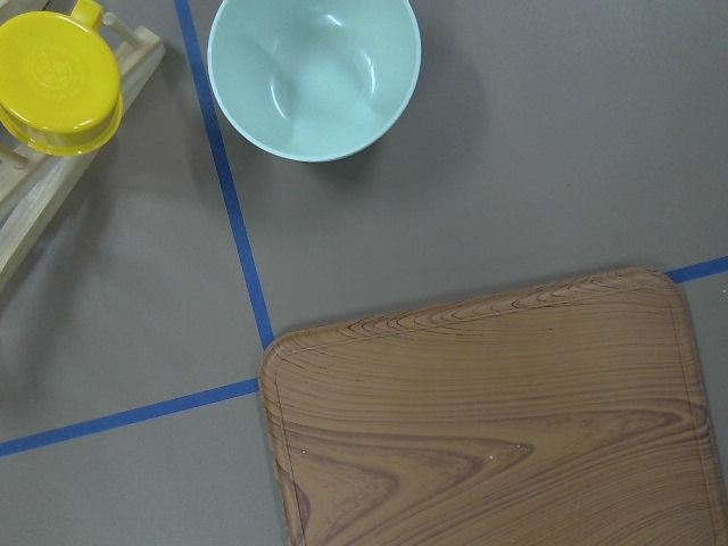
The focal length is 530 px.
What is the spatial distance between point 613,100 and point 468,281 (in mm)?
166

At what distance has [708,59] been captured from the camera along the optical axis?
0.374 metres

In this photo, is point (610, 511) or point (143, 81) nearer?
point (610, 511)

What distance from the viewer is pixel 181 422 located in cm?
38.3

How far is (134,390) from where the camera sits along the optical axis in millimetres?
386

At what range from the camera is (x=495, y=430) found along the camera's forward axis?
0.357 m

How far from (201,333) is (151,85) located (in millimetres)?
188

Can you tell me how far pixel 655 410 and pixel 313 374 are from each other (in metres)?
0.231

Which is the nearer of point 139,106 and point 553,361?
point 553,361

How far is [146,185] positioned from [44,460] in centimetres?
21.5

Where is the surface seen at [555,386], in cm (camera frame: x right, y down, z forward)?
(12.9, 7.4, 35.6)

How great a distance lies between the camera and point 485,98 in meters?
0.381

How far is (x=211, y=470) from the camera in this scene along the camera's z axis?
0.380 meters

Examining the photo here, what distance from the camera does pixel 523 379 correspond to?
0.357m

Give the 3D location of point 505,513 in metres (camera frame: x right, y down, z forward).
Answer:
(0.094, 0.159, 0.354)

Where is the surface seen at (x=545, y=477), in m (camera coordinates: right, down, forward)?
(0.121, 0.135, 0.354)

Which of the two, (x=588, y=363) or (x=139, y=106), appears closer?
(x=588, y=363)

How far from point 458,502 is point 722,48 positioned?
14.52 inches

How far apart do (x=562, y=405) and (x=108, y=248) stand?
34.1 centimetres

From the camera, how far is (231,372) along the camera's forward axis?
1.255 feet

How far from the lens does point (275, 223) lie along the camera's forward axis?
385mm
